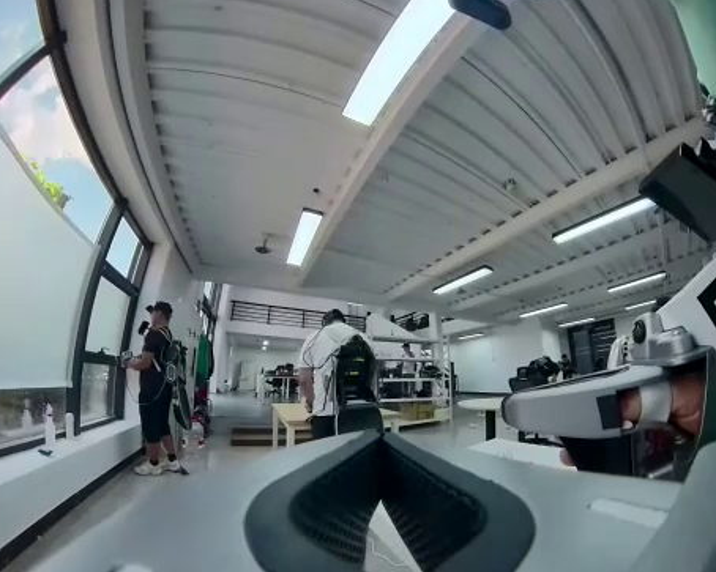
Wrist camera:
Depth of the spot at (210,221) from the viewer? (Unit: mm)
2788 mm

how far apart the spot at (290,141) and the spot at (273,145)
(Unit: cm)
16.1 cm

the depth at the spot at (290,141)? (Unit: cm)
180.6 cm

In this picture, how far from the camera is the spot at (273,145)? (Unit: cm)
184.3 cm

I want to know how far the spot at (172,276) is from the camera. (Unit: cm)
288.4 cm

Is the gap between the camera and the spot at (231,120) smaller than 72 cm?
No

